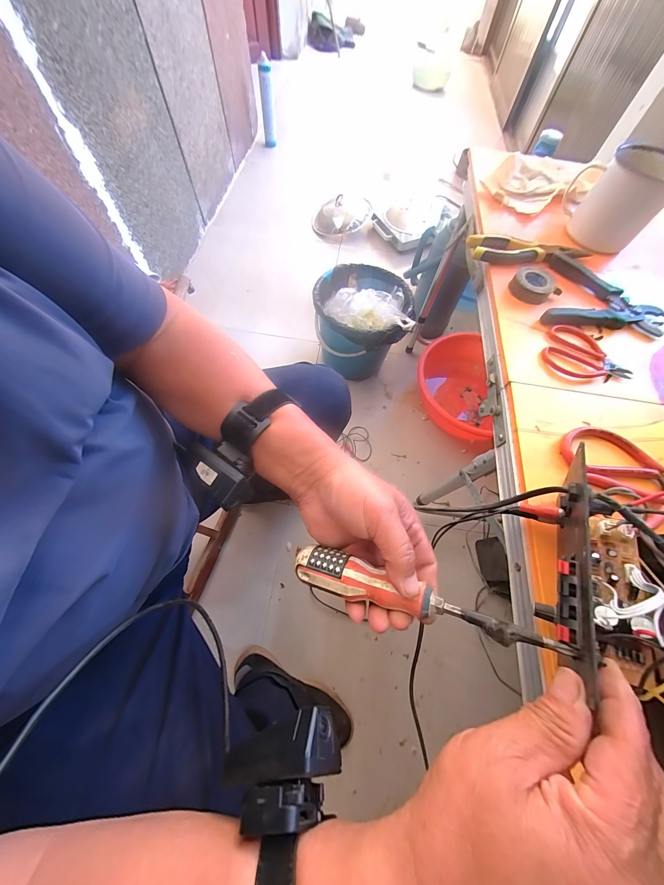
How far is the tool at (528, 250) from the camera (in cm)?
42.7
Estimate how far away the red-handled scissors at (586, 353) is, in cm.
35.0
